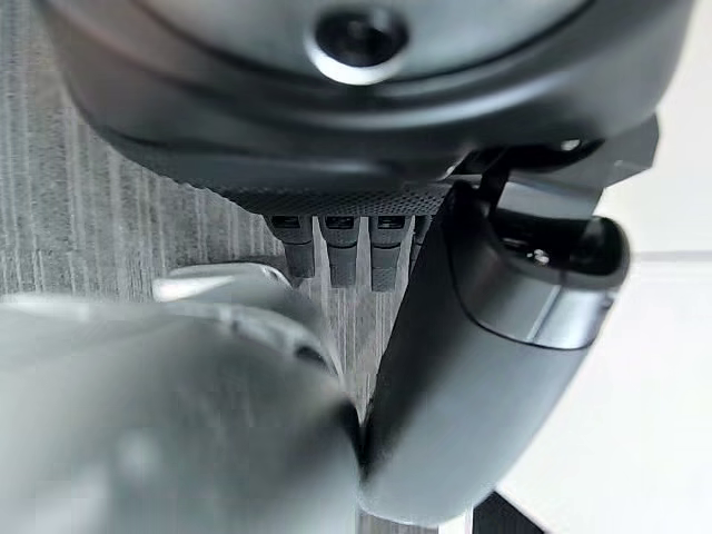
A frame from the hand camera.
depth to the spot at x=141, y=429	0.076 m
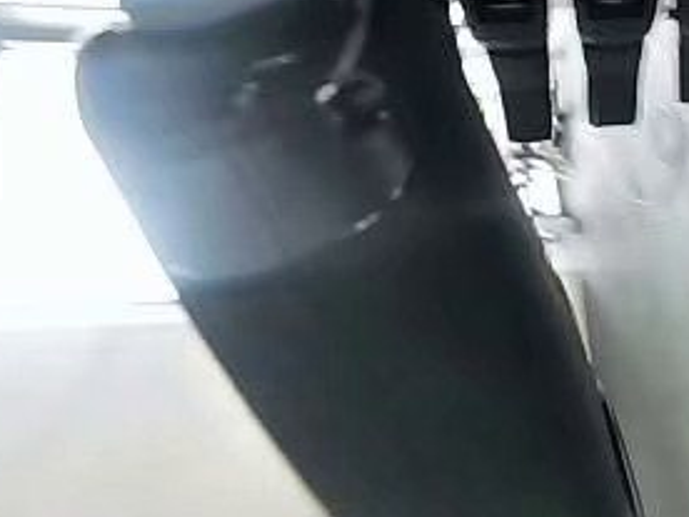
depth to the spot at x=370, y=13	0.061 m
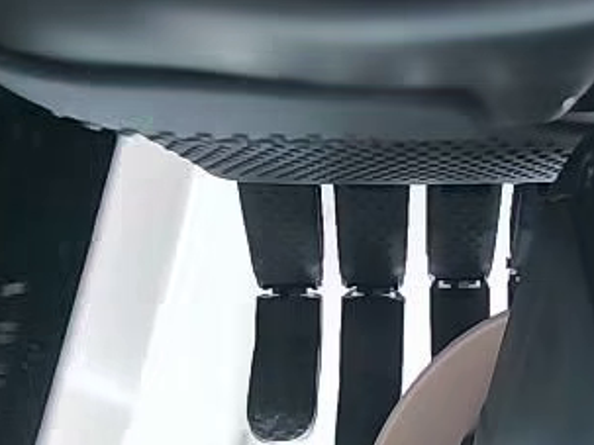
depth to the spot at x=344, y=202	0.141 m
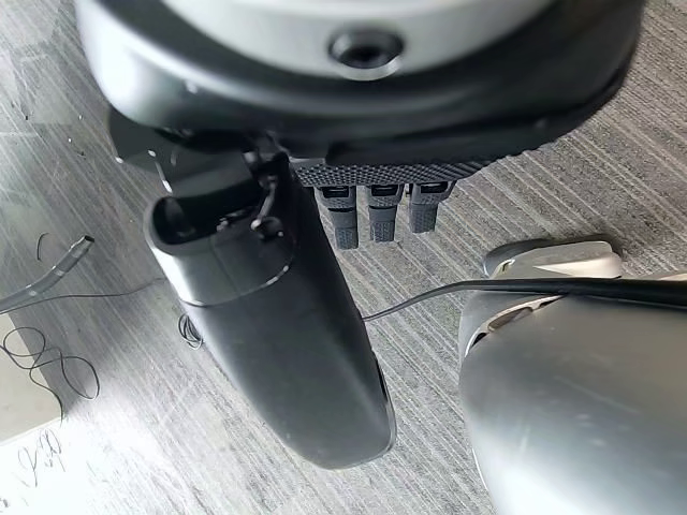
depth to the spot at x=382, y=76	0.044 m
